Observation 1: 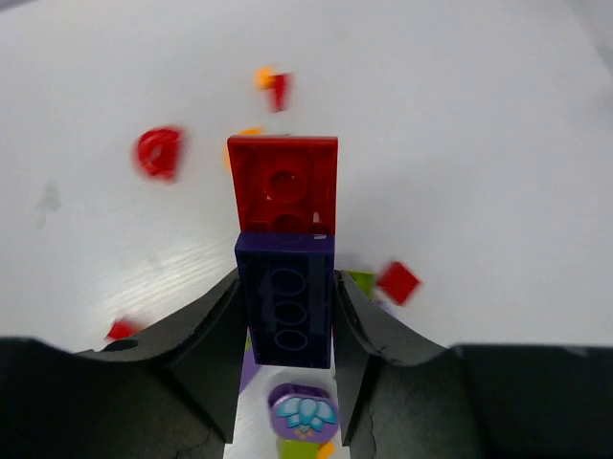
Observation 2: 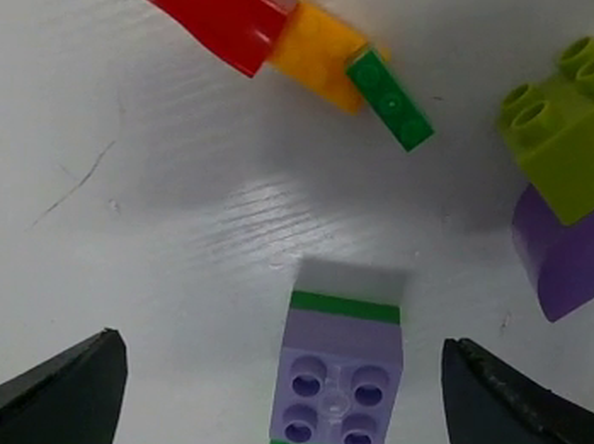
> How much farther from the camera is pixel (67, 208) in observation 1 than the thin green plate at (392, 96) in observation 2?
0.188 m.
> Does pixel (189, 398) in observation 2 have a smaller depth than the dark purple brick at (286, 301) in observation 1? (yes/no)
No.
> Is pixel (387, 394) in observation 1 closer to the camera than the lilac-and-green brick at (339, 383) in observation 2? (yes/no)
Yes.
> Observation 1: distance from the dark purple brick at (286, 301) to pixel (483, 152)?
Approximately 0.388 m.
